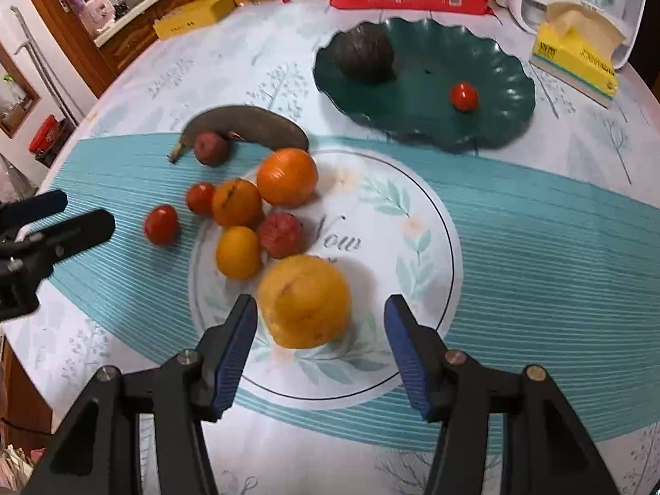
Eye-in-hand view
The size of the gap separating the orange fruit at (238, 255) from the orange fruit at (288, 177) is 2.3cm.
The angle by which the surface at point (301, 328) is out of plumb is 42°.
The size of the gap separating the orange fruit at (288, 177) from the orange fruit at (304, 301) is 5.4cm.
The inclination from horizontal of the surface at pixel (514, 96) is 26°.
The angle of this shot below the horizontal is 66°.
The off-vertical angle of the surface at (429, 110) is 89°.
